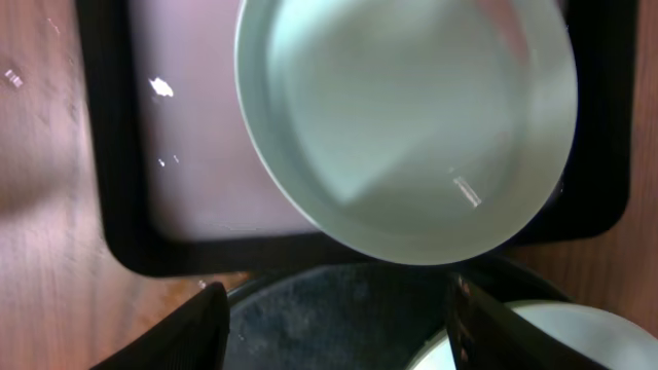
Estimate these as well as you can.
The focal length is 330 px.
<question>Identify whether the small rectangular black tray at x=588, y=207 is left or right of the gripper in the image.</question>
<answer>right</answer>
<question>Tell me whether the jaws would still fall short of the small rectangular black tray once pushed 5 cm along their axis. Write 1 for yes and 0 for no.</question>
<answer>1</answer>
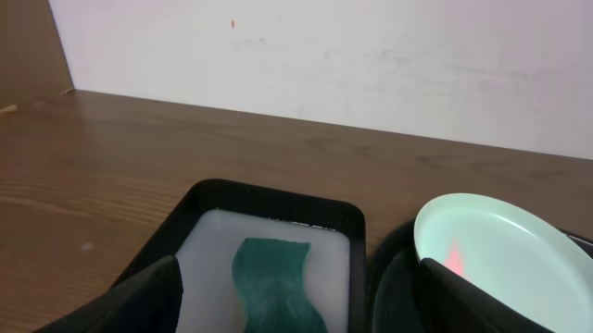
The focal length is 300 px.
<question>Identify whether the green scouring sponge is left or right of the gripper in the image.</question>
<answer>left</answer>
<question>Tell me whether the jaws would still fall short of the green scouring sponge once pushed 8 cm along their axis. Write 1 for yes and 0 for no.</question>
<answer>1</answer>
